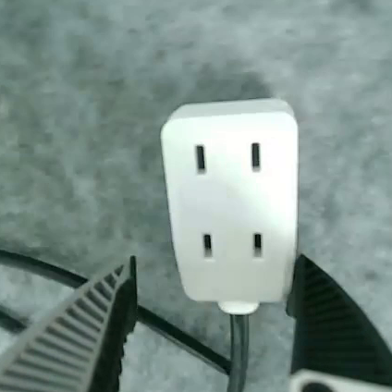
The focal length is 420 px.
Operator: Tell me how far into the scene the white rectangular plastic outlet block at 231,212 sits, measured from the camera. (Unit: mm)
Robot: 100 millimetres
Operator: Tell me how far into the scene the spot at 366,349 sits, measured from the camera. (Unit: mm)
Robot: 86 millimetres
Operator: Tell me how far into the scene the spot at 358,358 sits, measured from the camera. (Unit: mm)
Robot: 84 millimetres
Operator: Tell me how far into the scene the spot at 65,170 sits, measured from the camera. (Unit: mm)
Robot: 114 millimetres
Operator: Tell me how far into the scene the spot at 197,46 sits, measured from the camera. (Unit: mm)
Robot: 104 millimetres
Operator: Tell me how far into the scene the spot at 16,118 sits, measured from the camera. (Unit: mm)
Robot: 109 millimetres
